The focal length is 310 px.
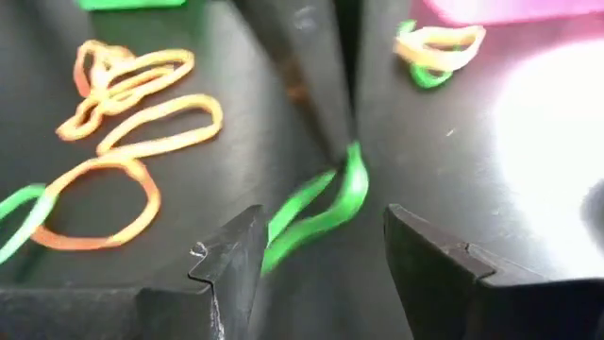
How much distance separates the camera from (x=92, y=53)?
236 millimetres

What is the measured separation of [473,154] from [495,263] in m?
0.153

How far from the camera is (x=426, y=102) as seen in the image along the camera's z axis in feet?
0.733

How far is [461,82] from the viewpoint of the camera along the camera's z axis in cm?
23.8

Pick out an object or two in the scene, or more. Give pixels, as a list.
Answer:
- green rubber band [325,208]

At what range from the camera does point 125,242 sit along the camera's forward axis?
0.516 ft

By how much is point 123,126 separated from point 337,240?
151 mm

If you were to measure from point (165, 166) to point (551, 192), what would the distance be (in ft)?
0.765

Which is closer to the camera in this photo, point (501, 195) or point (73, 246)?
point (73, 246)

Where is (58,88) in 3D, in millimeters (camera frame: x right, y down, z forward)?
(-174, -57, 218)

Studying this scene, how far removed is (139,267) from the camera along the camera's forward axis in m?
0.150

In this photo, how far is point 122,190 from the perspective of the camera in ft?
0.570

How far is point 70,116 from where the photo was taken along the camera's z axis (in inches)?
8.02

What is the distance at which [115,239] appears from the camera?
0.155 metres

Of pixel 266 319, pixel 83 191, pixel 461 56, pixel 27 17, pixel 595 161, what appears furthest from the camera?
pixel 27 17

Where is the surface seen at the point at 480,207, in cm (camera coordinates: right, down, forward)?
(10.4, 2.3, 17.6)

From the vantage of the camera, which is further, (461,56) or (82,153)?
(461,56)

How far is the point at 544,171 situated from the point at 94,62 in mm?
320
